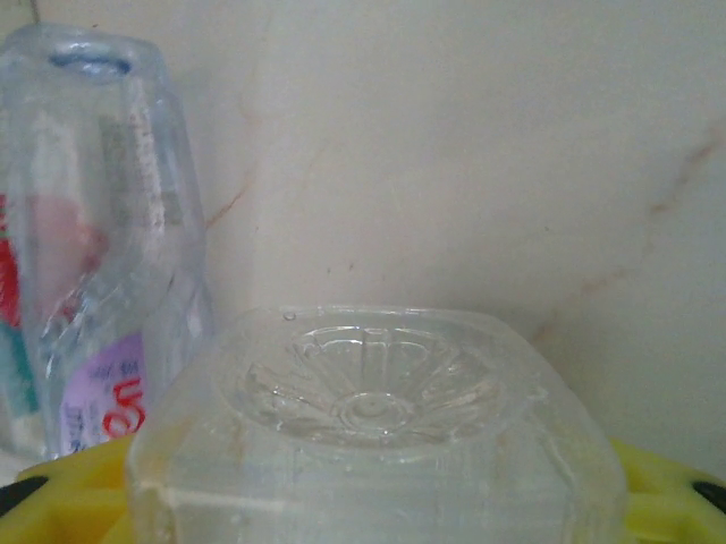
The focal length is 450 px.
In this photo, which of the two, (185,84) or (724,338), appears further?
(185,84)

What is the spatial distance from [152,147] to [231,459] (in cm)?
10.5

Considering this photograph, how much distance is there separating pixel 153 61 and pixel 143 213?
50mm

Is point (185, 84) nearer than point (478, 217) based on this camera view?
No

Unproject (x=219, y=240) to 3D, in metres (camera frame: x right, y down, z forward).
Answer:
(-0.051, -0.011, 0.161)

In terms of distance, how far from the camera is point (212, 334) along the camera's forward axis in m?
0.17

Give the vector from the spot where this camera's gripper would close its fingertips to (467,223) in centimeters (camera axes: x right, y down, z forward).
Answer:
(2.4, -4.5, 1.0)

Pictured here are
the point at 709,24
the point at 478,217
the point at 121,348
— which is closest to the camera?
the point at 709,24

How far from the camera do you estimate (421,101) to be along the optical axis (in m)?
0.11

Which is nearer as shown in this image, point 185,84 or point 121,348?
point 121,348

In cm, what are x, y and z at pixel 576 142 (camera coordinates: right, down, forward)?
(4.3, -2.6, 8.8)

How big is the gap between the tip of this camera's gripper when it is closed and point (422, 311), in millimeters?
36

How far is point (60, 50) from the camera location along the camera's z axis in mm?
126

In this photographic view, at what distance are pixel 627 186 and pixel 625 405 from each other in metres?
0.04

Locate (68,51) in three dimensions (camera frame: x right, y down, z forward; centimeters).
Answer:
(-8.4, -6.3, 12.6)

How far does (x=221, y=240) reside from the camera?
16.0cm

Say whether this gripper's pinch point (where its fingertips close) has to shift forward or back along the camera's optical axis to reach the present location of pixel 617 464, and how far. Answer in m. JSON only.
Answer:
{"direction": "back", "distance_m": 0.026}

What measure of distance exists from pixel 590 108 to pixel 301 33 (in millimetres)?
82

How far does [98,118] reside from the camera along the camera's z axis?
125mm

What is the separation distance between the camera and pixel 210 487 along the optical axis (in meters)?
0.06

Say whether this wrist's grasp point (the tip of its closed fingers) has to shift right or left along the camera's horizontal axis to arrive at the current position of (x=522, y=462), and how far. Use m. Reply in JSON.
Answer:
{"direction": "right", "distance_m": 0.024}

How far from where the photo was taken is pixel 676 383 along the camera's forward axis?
83mm

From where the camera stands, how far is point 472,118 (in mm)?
100

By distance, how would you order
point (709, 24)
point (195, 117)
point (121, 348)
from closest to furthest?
1. point (709, 24)
2. point (121, 348)
3. point (195, 117)

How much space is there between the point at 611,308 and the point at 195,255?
12.4 centimetres

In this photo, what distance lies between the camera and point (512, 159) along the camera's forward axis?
0.10 m
